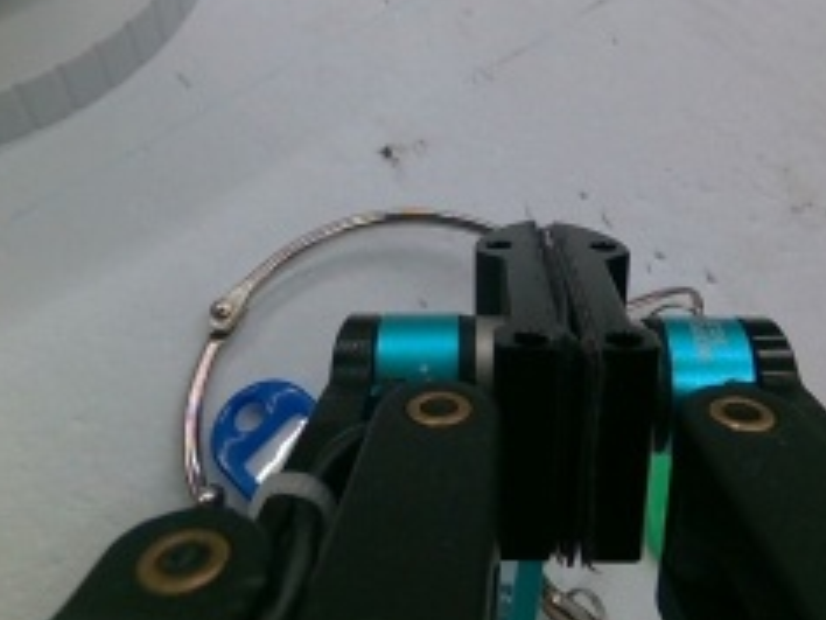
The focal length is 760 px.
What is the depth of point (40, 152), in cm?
17.9
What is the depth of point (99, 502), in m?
0.14
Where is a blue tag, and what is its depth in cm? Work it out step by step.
Position in the image: (274, 401)
Edge pixels: (227, 475), (283, 382)
Apparent size = sqrt((283 - 227)^2 + (475 - 382)^2) = 109 px
Actual size: about 2.0 cm
Depth = focal length * actual size / apparent size = 760 * 2.0 / 109 = 13.9 cm
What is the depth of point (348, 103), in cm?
20.3
